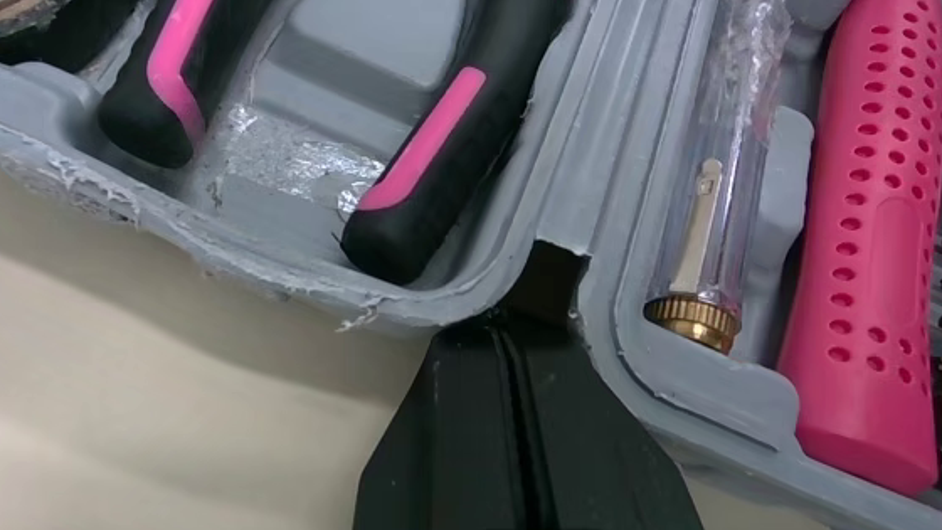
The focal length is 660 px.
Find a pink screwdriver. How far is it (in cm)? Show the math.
Pixel: (855, 350)
Edges: (812, 180), (940, 184)
Apparent size = √((940 - 812)² + (184 - 180)²) = 128 px
Real size ≈ 1.9 cm
Depth = focal length × real size / apparent size = 660 × 1.9 / 128 = 9.8 cm
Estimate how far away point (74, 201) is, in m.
0.08
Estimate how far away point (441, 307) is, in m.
0.08
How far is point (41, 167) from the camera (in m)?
0.07
